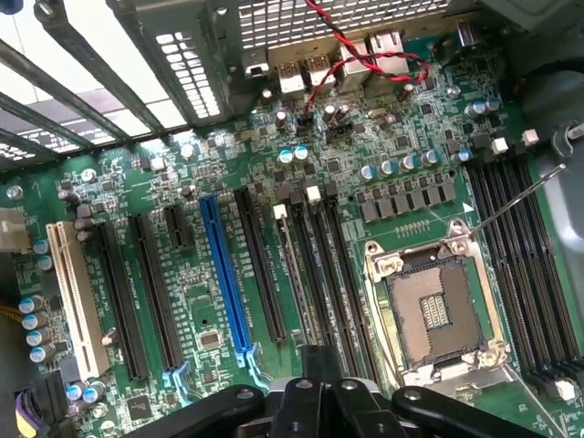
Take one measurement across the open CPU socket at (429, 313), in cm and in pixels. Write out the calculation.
Physical size ≈ 7.9 cm
Edge pixels: (373, 328), (494, 297)
Size in the image = √((494 - 373)² + (328 - 297)²) = 125 px
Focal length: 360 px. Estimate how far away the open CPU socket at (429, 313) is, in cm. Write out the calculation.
Depth = focal length × physical size / size in the image = 360 × 7.9 / 125 = 22.8 cm
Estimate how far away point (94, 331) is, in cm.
19.5
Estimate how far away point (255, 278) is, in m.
0.20
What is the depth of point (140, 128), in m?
0.20
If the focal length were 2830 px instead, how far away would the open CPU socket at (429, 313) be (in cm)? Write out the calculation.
Depth = focal length × physical size / size in the image = 2830 × 7.9 / 125 = 178.9 cm
